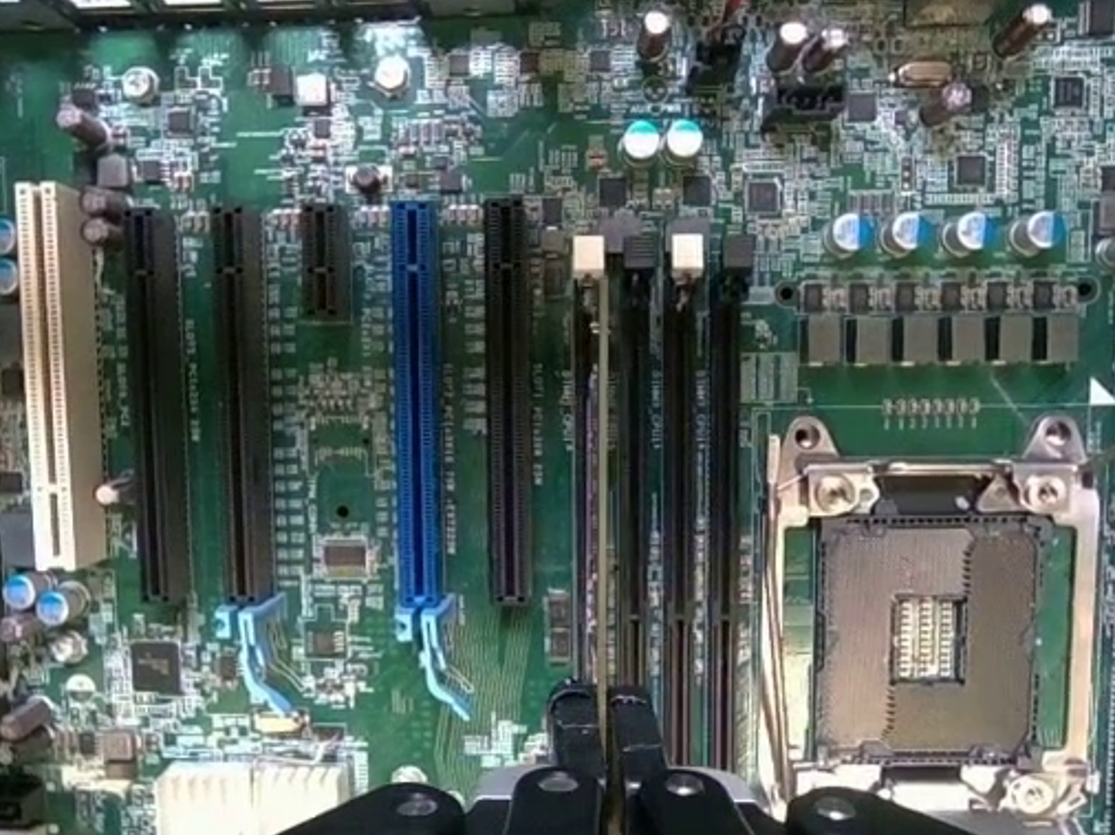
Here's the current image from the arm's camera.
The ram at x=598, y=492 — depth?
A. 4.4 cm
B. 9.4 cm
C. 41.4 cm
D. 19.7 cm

D

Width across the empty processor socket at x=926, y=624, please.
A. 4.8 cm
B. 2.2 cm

A

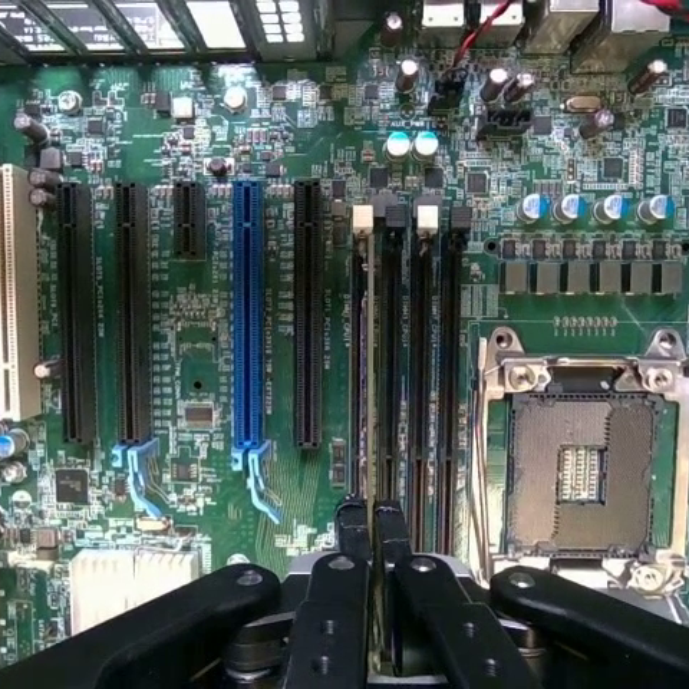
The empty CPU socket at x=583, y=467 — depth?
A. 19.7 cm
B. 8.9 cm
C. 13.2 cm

A

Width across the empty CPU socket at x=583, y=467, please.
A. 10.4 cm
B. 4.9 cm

B

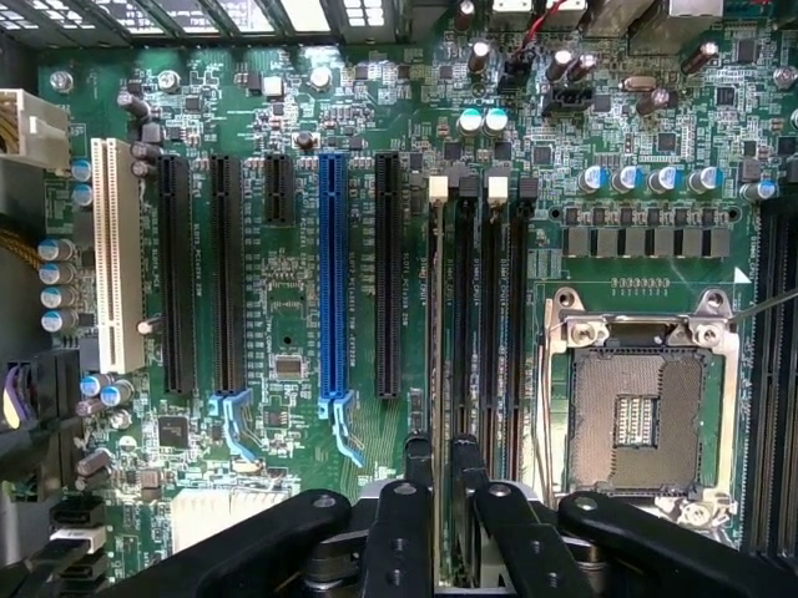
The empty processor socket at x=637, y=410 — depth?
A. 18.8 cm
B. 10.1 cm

A

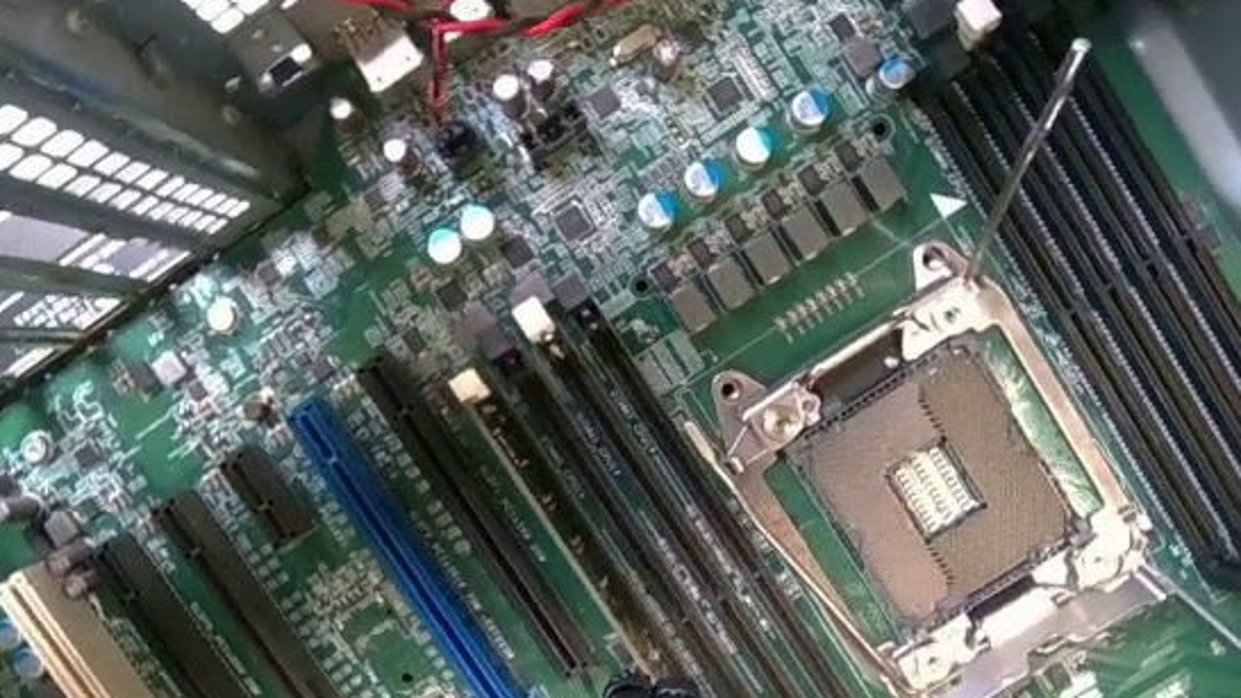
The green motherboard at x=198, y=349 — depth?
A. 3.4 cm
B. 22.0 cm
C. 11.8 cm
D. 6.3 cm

B

